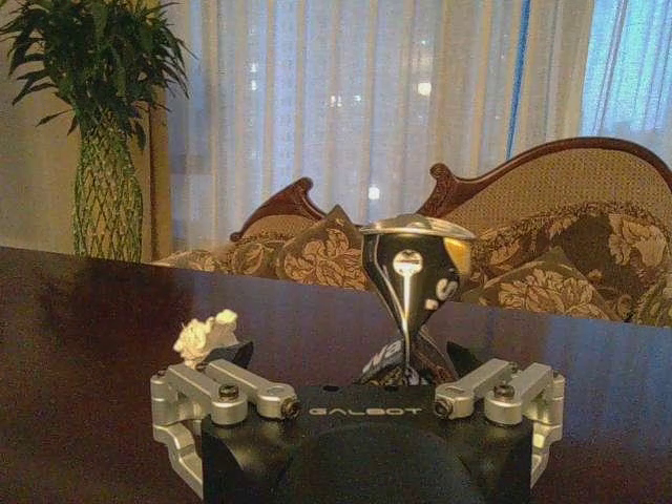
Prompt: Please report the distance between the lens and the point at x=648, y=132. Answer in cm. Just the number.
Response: 189.8

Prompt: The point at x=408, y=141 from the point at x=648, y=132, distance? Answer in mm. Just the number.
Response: 1105

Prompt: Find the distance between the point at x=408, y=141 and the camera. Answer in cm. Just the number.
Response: 221.6

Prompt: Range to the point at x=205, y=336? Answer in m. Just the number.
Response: 0.238

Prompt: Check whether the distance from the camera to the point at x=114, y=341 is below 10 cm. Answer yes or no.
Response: no

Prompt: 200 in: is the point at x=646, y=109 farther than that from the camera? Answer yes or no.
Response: no

